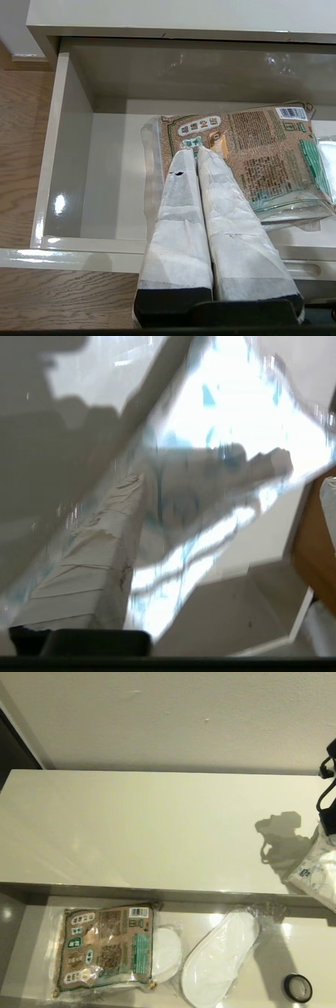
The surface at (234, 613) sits 52.9cm from the camera.
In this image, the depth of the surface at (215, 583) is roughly 57.8cm.
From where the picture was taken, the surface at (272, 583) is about 51.9cm away.
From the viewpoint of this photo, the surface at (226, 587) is 57.4cm away.
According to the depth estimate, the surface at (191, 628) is 50.9cm from the camera.
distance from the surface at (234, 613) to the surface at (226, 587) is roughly 5.8cm
